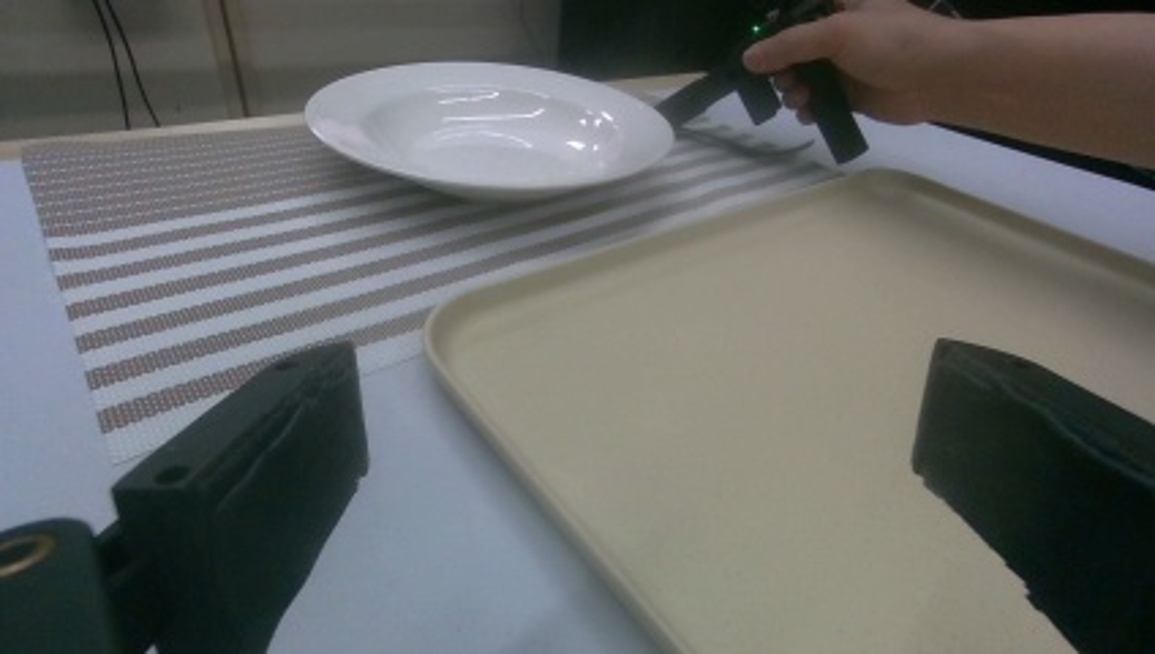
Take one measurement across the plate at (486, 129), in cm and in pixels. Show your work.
Actual span ~ 20.5 cm
Opposite edges: (305, 117), (672, 145)
Span in pixels = sqrt((672 - 305)**2 + (145 - 117)**2) = 368 px
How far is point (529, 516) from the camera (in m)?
0.17
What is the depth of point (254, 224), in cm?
29.1
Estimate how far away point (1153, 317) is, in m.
0.30
